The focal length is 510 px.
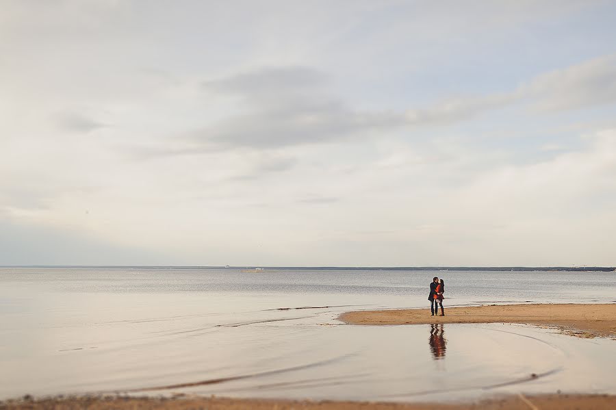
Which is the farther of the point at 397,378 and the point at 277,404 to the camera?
the point at 397,378

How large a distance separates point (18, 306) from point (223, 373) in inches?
1443

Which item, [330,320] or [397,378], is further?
[330,320]

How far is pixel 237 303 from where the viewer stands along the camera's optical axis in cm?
5075

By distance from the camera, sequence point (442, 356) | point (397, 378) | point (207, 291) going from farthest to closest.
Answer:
point (207, 291)
point (442, 356)
point (397, 378)

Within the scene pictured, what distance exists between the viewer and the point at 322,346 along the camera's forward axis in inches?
830

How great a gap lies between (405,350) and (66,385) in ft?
38.6

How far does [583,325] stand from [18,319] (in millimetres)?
34322

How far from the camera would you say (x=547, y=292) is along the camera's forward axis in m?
79.8

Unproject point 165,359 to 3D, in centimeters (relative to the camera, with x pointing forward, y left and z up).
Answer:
(1831, 506, -551)

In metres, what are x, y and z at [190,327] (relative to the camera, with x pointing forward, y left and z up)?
(29.47, 6.73, -7.03)

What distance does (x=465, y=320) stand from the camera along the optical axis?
30.1 meters

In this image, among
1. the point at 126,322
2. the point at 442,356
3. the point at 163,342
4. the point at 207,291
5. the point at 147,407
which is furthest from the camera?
the point at 207,291

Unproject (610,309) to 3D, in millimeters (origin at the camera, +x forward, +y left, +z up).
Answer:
(37281, -21921, -7547)

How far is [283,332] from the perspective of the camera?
2634 cm

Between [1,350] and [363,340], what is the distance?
1508 centimetres

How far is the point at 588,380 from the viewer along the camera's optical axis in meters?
14.1

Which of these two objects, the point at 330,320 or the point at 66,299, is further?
the point at 66,299

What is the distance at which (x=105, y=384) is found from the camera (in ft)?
46.9

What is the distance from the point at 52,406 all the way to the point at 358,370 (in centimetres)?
859

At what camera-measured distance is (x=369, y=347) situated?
20.7 m

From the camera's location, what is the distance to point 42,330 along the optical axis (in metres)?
27.8

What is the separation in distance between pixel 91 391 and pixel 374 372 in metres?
8.00
